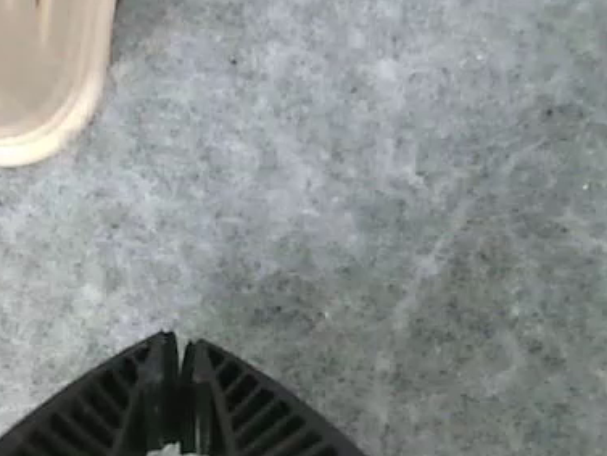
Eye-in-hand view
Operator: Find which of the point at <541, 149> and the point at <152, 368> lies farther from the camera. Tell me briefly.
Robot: The farther one is the point at <541, 149>.
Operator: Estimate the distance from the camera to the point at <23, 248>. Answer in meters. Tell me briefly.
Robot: Depth: 0.136m.
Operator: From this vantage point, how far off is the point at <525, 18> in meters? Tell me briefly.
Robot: It's about 0.145m away.
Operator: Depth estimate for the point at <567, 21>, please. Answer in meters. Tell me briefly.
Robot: About 0.145m.
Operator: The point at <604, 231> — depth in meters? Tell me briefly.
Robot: Approximately 0.141m.
